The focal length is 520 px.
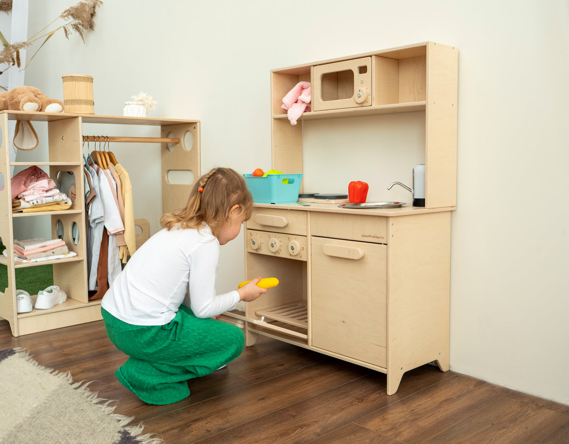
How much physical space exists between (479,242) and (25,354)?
2.06 m

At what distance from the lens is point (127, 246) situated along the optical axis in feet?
10.0

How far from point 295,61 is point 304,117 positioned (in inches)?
16.7

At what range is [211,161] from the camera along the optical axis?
131 inches

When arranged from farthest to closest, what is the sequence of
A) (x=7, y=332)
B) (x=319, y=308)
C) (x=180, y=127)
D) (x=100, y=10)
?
(x=100, y=10) > (x=180, y=127) > (x=7, y=332) > (x=319, y=308)

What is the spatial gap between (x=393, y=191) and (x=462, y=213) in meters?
0.35

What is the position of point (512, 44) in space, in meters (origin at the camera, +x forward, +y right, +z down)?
(1.92, 0.84, -0.66)

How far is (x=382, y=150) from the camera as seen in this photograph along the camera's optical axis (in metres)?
2.36

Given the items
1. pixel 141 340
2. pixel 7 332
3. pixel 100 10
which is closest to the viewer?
pixel 141 340

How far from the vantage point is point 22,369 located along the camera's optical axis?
2207 millimetres

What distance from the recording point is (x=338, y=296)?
2080mm

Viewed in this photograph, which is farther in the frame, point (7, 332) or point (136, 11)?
point (136, 11)

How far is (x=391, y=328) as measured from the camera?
189 cm

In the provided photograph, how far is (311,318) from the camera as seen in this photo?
220cm

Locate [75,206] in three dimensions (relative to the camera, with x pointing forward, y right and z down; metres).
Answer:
(2.93, -1.18, -0.09)

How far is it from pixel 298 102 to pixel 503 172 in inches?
39.1

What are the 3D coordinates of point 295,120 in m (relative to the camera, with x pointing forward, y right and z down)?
(2.43, 0.05, -0.47)

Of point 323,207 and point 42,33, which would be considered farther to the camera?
point 42,33

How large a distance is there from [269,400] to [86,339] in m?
1.19

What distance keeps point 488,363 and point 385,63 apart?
4.24ft

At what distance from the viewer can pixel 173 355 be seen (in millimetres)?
1873

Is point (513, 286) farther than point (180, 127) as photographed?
No

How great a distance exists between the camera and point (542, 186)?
6.15ft
